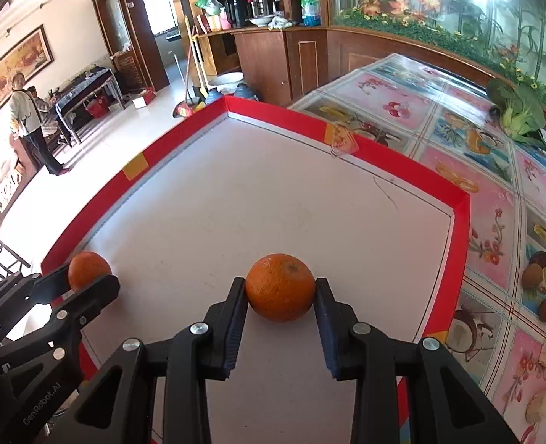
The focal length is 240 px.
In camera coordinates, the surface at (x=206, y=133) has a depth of 9 in.
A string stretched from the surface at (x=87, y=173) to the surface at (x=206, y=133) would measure 90 in.
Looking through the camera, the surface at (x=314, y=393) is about 4 in away.
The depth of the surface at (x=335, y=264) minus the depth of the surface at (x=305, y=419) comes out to 2 in.
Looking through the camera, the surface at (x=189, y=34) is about 52 in away.
